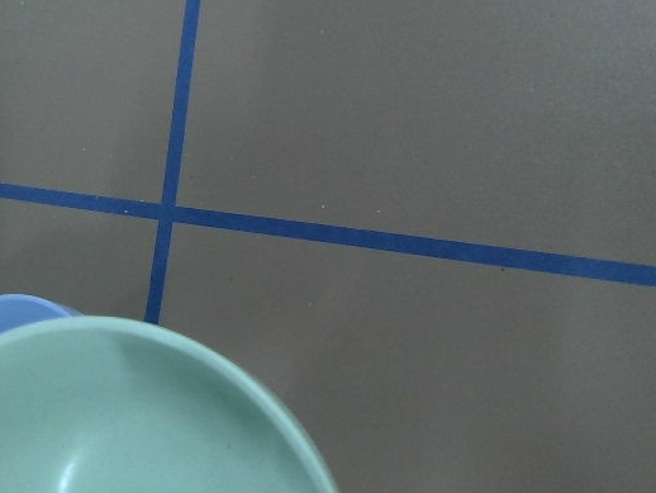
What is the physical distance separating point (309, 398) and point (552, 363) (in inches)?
5.20

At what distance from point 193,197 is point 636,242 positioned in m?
0.245

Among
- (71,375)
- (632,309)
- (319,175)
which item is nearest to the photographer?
(71,375)

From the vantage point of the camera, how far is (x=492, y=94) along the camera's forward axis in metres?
0.318

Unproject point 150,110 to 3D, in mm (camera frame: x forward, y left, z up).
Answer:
(365, 113, 86)

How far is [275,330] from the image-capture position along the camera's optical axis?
34.1cm

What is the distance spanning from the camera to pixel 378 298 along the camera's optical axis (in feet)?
1.077

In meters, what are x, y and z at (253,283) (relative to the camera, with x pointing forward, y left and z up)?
(0.345, 0.044, -0.022)

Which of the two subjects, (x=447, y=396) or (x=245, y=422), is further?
(x=447, y=396)

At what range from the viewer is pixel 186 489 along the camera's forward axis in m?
0.181

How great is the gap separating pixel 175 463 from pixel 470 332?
0.184 meters

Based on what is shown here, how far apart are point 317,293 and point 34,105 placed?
0.763ft

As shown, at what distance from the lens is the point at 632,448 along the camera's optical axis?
297 millimetres

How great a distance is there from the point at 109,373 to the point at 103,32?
0.274 metres

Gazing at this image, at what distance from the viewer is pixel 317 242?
0.337m

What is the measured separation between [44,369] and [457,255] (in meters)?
0.214

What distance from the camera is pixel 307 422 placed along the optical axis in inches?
13.17

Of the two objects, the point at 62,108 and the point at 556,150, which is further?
the point at 62,108

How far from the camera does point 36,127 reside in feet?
1.261

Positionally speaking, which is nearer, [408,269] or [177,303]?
[408,269]

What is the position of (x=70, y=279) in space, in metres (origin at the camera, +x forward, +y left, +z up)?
(0.373, 0.168, -0.021)

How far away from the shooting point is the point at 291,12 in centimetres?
34.6

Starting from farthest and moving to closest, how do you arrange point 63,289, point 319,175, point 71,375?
point 63,289, point 319,175, point 71,375
